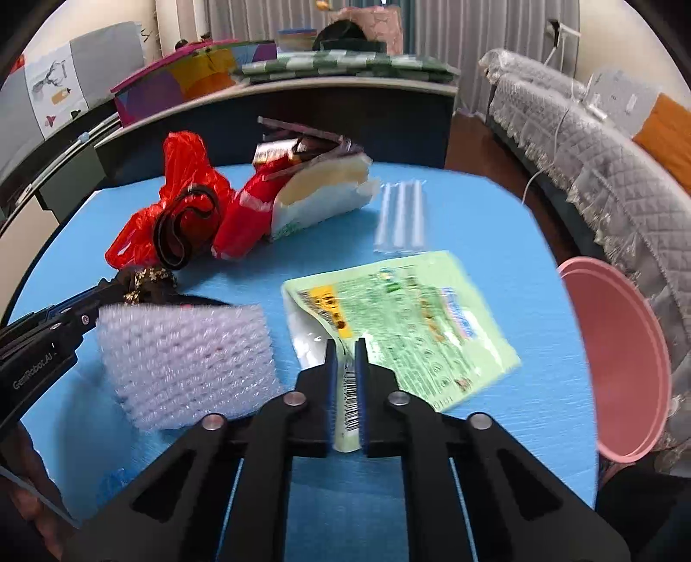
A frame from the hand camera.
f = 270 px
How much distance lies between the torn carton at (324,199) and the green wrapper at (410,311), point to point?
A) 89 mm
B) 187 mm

A)

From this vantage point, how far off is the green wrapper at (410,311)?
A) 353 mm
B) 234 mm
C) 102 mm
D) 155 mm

D)

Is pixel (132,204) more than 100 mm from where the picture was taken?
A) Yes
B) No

A)

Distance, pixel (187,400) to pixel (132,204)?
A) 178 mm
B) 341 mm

B)

